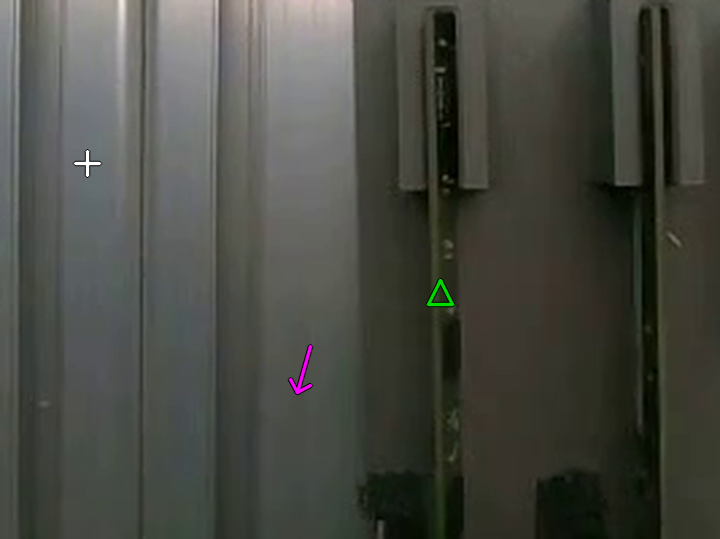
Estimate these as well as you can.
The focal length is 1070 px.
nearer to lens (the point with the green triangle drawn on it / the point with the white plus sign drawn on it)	The point with the green triangle drawn on it.
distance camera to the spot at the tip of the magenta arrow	213mm.
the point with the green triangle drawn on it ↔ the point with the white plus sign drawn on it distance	79mm.
